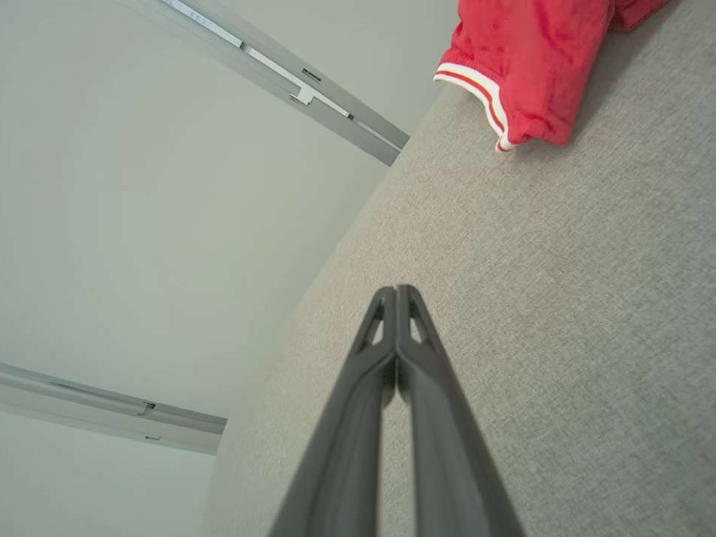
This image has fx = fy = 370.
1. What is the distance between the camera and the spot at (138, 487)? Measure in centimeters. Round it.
92 cm
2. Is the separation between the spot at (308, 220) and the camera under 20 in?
No
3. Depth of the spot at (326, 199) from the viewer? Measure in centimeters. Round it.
81 cm
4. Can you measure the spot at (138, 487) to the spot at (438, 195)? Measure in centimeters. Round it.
105 cm
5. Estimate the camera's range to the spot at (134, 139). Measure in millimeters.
716 mm
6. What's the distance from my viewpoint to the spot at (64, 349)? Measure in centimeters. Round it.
100 cm
